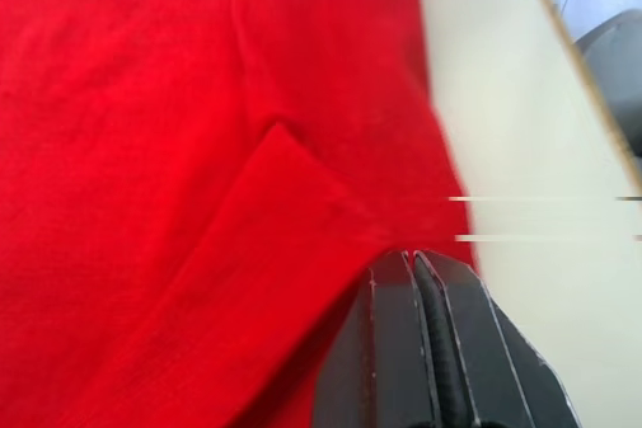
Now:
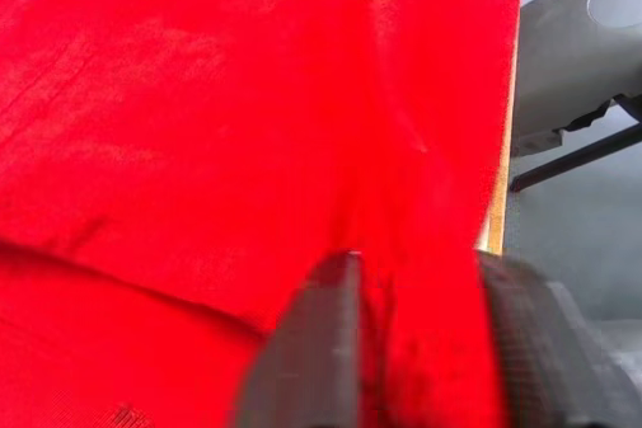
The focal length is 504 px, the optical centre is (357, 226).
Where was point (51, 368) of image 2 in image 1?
out of view
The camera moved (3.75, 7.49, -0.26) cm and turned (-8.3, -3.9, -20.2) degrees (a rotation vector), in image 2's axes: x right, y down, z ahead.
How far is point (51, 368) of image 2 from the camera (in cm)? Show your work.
In image 1: out of view, so can't triangulate
Depth by eye ≈ 9.6 cm
